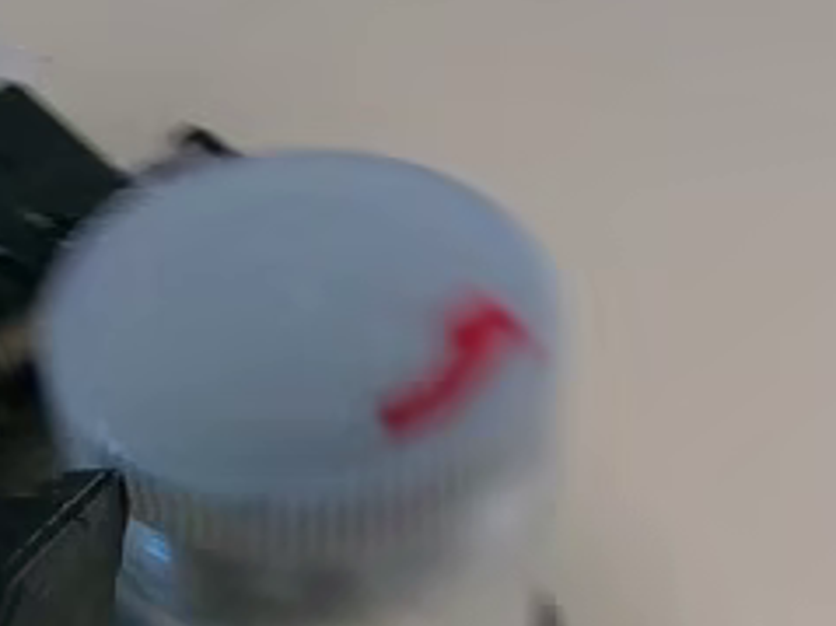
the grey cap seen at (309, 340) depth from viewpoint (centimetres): 13
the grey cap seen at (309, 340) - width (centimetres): 5
